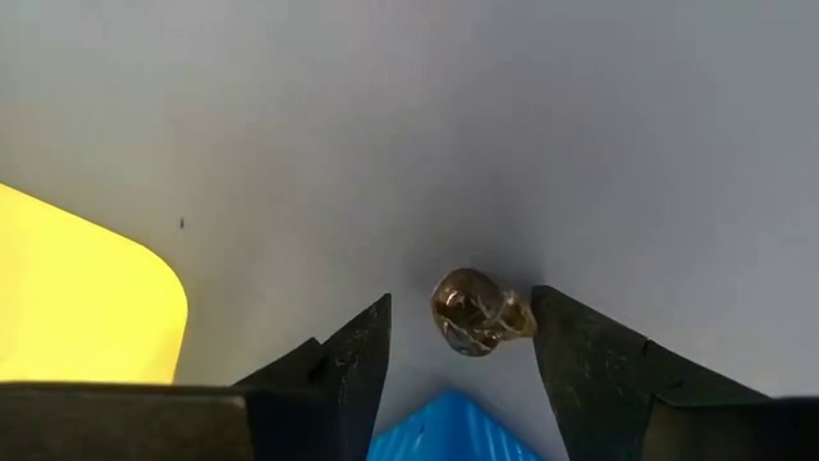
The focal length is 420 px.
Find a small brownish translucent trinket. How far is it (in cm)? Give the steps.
Position in the image: (476, 311)
Endpoints: (463, 268), (497, 346)
Size in the image = sqrt((497 - 463)^2 + (346 - 268)^2) = 85 px
Real size: about 2.3 cm
Depth = focal length * real size / size in the image = 420 * 2.3 / 85 = 11.4 cm
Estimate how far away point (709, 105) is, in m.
0.087
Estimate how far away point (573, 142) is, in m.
0.093
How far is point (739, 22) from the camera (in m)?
0.080
